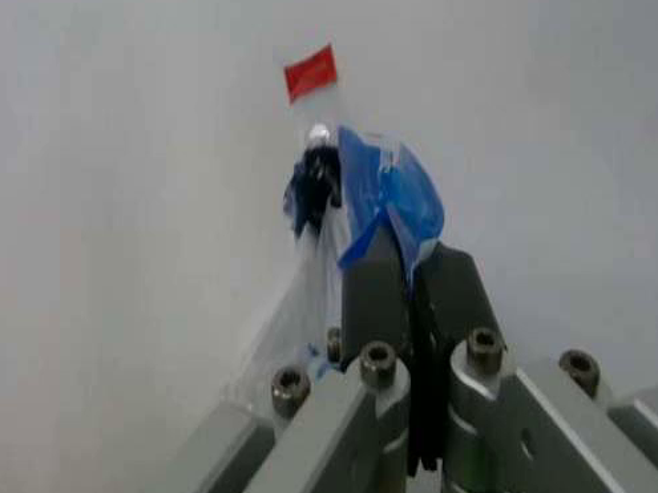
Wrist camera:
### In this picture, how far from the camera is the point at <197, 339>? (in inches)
18.8in.

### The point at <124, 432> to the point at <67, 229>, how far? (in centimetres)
19.9cm.

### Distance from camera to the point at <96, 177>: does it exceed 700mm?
No.

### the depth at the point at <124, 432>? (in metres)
0.543m.

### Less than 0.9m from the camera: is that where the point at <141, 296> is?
Yes.

